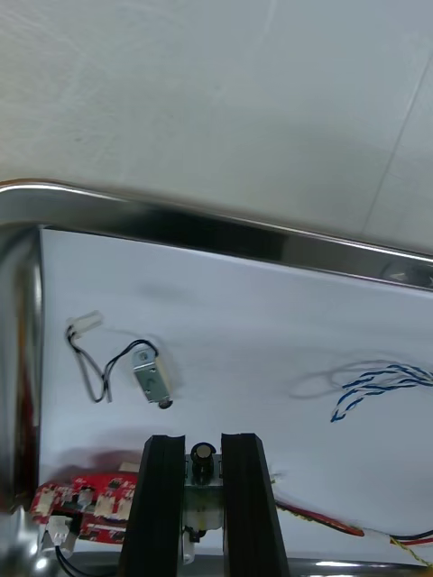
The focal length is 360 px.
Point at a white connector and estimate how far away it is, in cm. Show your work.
Location: (94, 319)
Edges: (71, 329), (100, 312)
Size in pixels = sqrt((100 - 71)^2 + (329 - 312)^2) = 34 px
Actual size: about 1.4 cm
Depth = focal length * actual size / size in pixels = 360 * 1.4 / 34 = 14.8 cm
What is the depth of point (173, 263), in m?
0.138
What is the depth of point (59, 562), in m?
0.208
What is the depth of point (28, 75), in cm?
10.9
